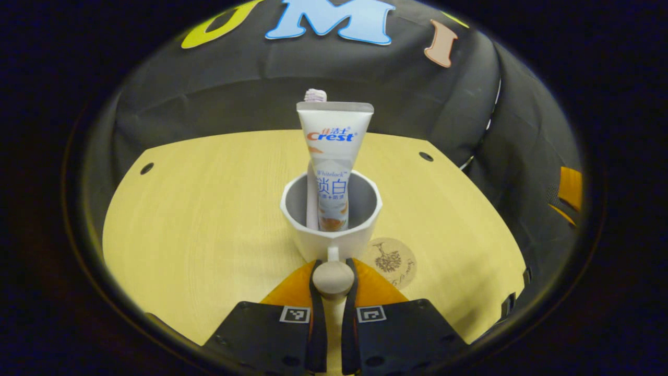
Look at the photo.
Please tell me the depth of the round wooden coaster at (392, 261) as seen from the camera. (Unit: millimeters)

212 mm.

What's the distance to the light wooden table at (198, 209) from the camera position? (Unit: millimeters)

220 mm.

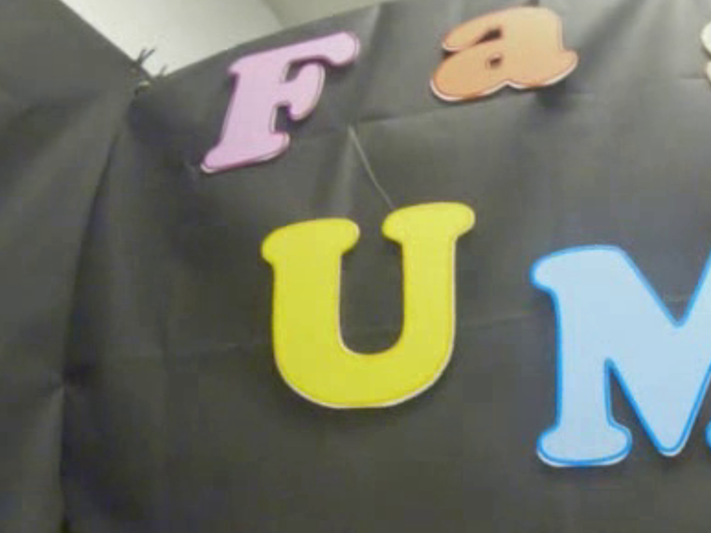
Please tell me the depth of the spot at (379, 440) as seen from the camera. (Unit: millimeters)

680 mm.

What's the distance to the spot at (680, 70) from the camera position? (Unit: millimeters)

672 mm.

